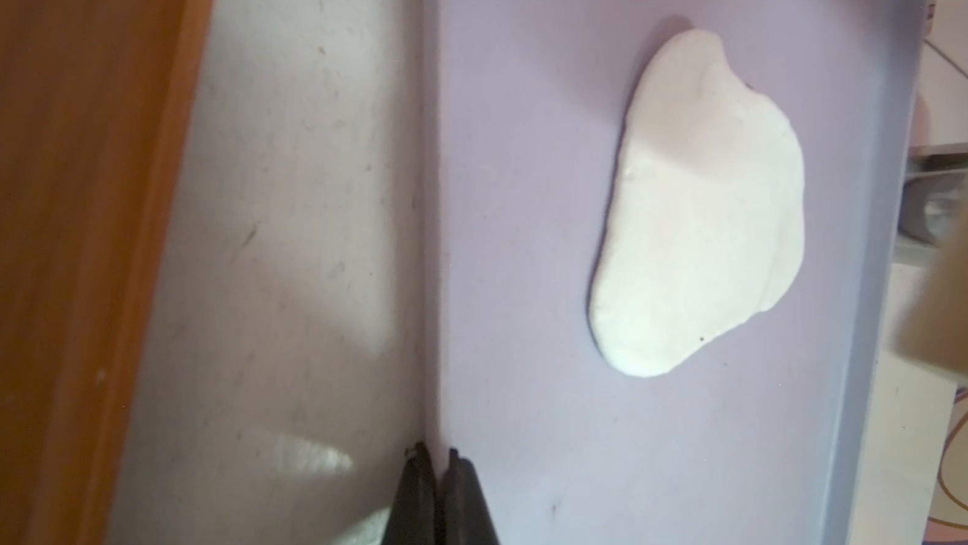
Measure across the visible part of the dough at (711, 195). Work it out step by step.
Real size ≈ 8.9 cm
Edges: (677, 366), (736, 76)
Size in the image = √((736 - 677)² + (366 - 76)²) = 296 px
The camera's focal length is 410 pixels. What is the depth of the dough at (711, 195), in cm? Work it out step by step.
Distance = focal length · real size / size in the image = 410 · 8.9 / 296 = 12.3 cm
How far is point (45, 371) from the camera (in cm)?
6.1
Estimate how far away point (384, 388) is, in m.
0.09
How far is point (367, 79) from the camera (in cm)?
7.9
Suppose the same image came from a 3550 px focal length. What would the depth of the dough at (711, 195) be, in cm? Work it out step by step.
Distance = focal length · real size / size in the image = 3550 · 8.9 / 296 = 106.7 cm
